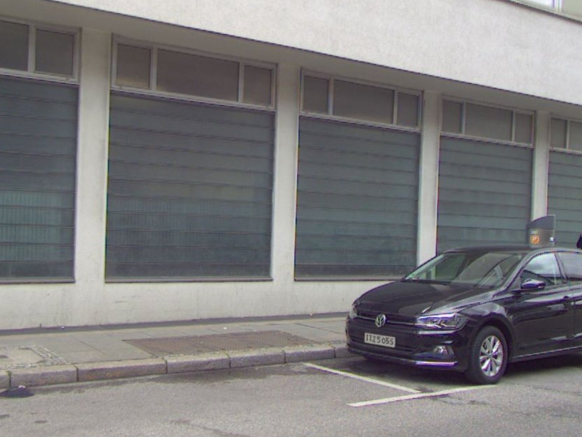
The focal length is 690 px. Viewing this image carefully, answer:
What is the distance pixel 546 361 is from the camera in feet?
28.9

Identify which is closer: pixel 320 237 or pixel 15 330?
pixel 15 330

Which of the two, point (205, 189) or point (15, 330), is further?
point (205, 189)

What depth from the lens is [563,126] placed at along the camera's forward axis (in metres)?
16.2

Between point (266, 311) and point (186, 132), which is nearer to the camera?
point (186, 132)

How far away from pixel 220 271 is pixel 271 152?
2.06 meters

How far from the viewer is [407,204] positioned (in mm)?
13286

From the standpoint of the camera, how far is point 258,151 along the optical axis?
11.1 m

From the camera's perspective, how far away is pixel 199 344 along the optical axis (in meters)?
8.12

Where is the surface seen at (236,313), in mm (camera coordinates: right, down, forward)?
(-869, 1420, 10641)

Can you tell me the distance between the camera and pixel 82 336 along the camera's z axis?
7.97 m

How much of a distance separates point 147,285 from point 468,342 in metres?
4.60

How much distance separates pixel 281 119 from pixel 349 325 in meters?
4.38

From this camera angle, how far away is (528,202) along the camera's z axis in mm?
15505

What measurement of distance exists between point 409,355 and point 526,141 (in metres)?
9.03

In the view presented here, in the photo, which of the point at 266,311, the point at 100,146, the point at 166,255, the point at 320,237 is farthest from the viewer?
the point at 320,237

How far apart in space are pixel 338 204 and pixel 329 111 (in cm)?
156

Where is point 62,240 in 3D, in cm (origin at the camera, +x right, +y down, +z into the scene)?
(-317, 29, 915)

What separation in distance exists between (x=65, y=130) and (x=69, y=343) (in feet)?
10.2

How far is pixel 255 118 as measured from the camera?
11309 mm

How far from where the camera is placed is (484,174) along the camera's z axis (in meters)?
14.8

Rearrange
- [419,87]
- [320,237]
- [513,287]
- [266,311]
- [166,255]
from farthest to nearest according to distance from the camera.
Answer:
[419,87], [320,237], [266,311], [166,255], [513,287]

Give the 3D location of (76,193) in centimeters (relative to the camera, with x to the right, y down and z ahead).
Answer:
(-298, -34, 924)
